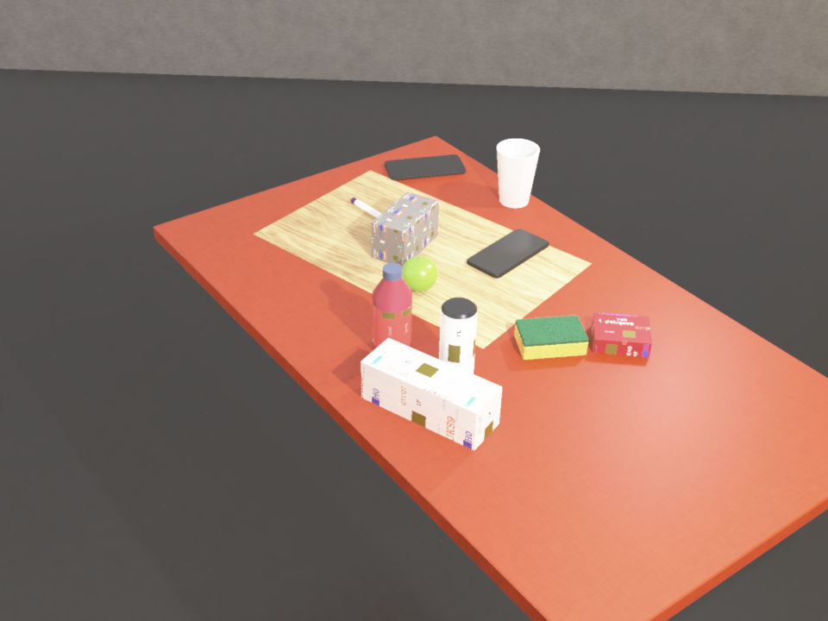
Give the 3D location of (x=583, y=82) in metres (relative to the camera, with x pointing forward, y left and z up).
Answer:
(4.671, -0.748, 1.007)

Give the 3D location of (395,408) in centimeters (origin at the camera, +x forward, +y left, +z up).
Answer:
(153.6, 2.7, -14.2)

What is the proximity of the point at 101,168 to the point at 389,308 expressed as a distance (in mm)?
2739

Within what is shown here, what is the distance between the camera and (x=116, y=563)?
247.0cm

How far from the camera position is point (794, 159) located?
417.1 centimetres

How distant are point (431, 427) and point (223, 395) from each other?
1.56 meters

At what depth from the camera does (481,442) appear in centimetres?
149.6

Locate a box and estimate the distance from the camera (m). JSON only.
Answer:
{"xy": [404, 228], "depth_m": 1.818}

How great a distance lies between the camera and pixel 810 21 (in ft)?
14.65

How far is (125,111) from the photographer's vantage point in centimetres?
441.9

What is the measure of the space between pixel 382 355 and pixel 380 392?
0.05 meters

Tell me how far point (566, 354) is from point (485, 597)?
95.6 centimetres

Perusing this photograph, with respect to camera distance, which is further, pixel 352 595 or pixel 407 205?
pixel 352 595

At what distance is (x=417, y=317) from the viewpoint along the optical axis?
5.695ft

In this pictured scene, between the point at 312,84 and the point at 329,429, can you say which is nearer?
the point at 329,429

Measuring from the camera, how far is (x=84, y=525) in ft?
8.41

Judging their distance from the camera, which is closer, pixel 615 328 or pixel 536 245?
pixel 615 328

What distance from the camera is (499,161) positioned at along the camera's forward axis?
78.10 inches
